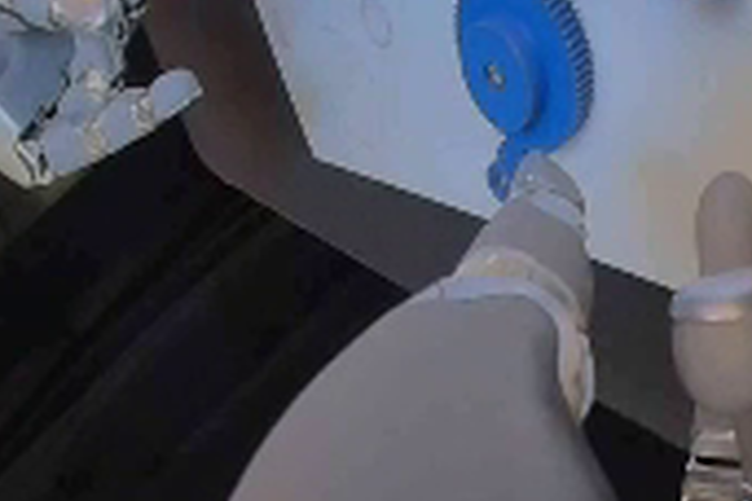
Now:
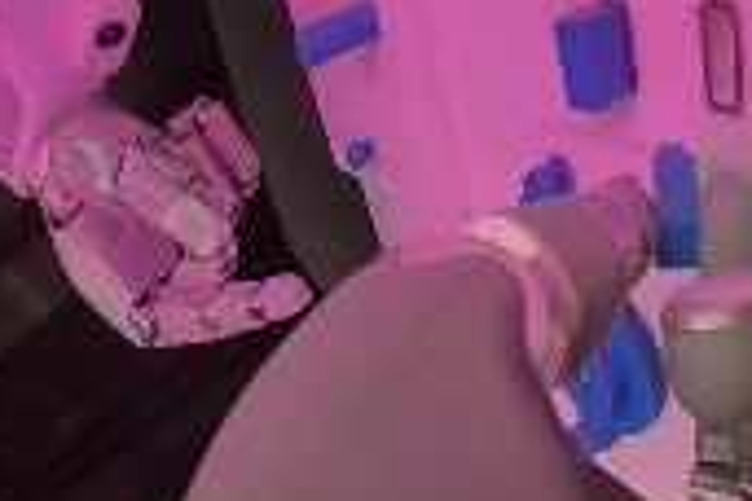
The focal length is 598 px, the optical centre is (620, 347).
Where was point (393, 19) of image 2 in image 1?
out of view
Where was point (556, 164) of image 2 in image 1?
out of view
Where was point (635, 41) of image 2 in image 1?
out of view
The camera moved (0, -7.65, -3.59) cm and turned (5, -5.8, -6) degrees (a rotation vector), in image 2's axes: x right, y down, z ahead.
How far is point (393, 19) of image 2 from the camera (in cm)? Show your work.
Same point in image 1: out of view, so can't triangulate
Depth ≈ 24.0 cm
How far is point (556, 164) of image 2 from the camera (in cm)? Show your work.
Same point in image 1: out of view, so can't triangulate
Depth ≈ 22.3 cm
